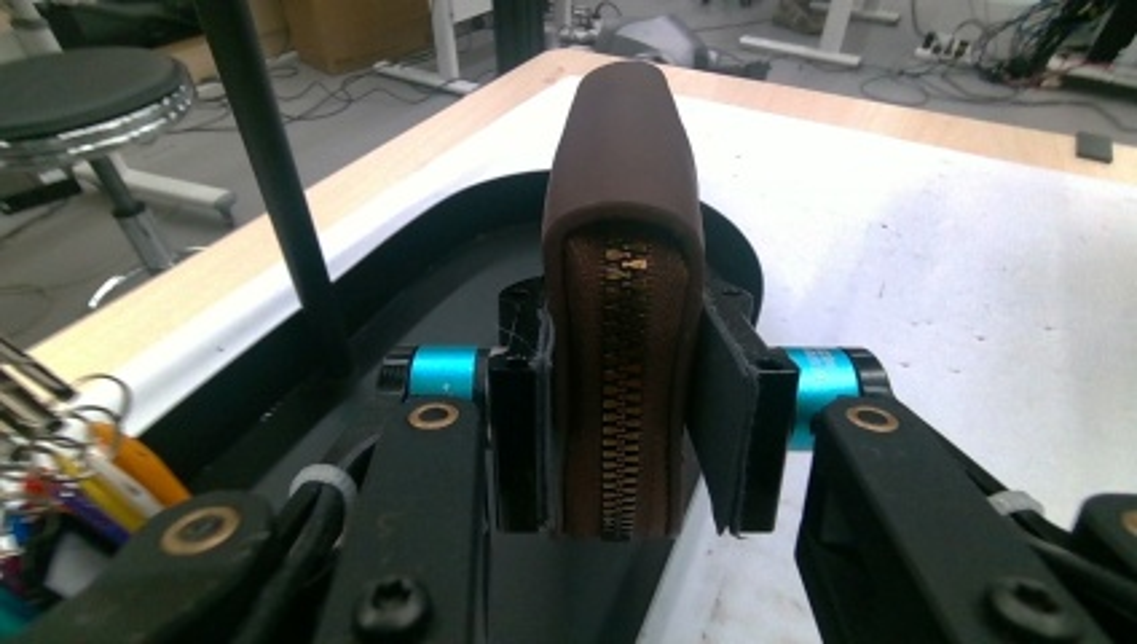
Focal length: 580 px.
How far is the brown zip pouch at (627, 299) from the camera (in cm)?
8.4
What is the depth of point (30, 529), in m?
0.12
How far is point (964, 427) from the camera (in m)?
0.21
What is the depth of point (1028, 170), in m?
0.36
